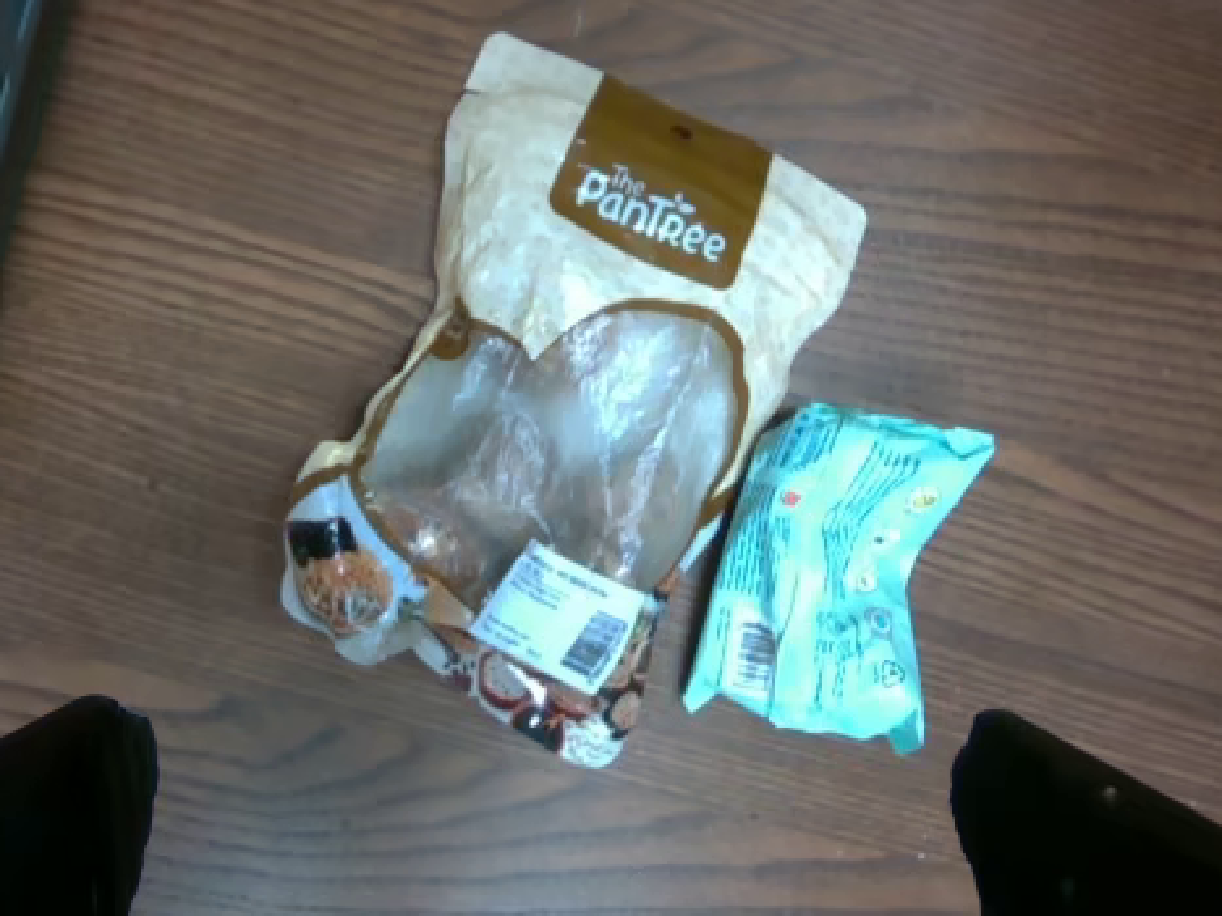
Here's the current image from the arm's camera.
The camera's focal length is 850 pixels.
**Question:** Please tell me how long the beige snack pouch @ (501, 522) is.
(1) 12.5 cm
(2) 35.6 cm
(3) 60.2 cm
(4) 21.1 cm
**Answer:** 4

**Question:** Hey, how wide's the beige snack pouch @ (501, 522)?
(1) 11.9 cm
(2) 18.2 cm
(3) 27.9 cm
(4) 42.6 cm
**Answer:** 1

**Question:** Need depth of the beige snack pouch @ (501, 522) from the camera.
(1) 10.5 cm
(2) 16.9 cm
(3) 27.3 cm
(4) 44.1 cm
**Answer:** 3

